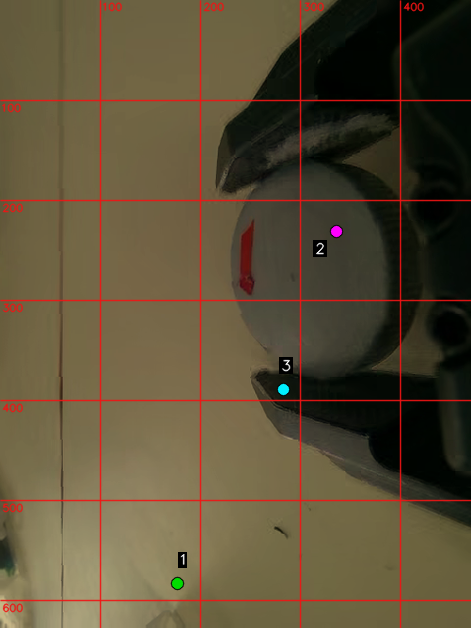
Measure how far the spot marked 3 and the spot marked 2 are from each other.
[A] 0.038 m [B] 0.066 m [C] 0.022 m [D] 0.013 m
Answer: [A]
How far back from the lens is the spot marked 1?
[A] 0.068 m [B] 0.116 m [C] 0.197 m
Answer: [C]
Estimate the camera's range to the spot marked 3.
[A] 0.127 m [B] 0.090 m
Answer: [B]
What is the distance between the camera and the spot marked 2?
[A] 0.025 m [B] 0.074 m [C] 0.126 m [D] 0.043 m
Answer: [B]
